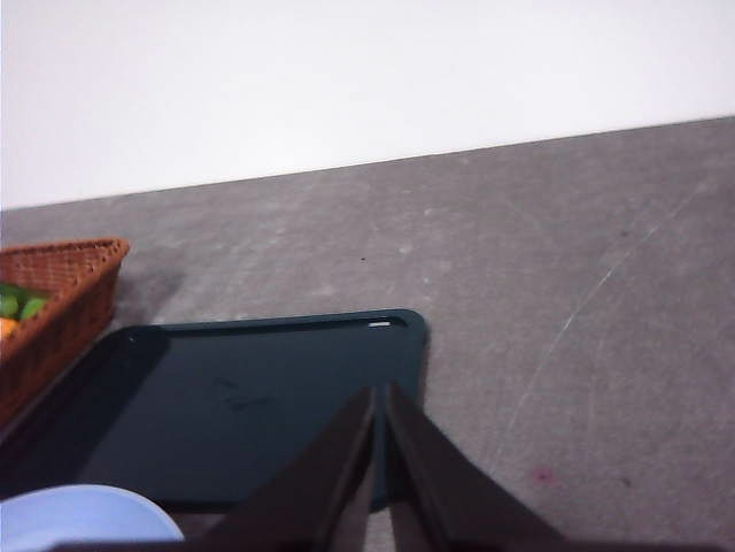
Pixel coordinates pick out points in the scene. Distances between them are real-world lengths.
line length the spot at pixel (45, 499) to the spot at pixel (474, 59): 62.3 centimeters.
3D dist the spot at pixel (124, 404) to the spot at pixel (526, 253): 33.1 centimeters.
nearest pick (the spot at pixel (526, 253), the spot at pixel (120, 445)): The spot at pixel (120, 445).
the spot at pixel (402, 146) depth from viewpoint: 72.6 centimeters.
